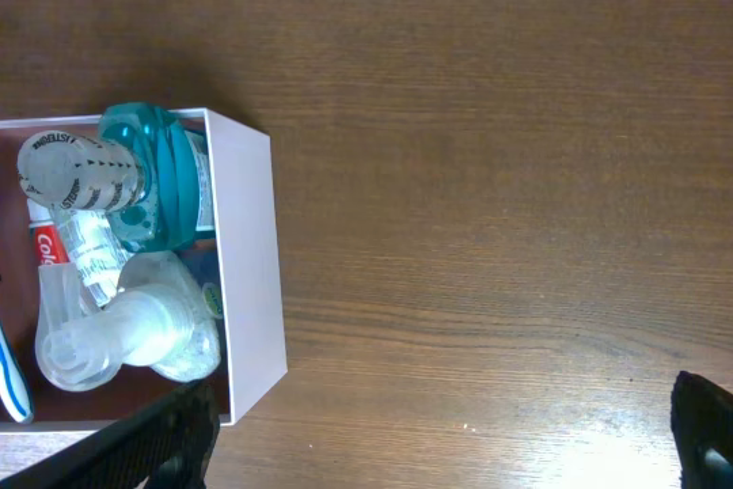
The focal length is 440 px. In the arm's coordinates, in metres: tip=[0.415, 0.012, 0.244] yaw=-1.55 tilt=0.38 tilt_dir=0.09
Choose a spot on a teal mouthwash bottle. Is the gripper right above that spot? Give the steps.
Teal mouthwash bottle: pixel (130, 174)
Spot straight below the gripper: (438, 272)
Offset right in the picture ~ -0.140 m
Offset up in the picture ~ 0.060 m
Picture right, in the arm's axes = (cos(yaw), sin(yaw)) = (cos(-1.55), sin(-1.55)) = (0.021, -1.000)
Picture up, in the arm's axes = (-sin(yaw), cos(yaw)) = (1.000, 0.021)
Move = offset right * picture right + offset up * picture up = -0.140 * (0.021, -1.000) + 0.060 * (1.000, 0.021) = (0.057, 0.141) m
Target = tip + move = (0.415, 0.012) + (0.057, 0.141) = (0.472, 0.153) m
Distance to move = sqrt(0.057**2 + 0.141**2) = 0.152 m
Lined up (within 0.02 m)? 0.152 >= 0.02, so no
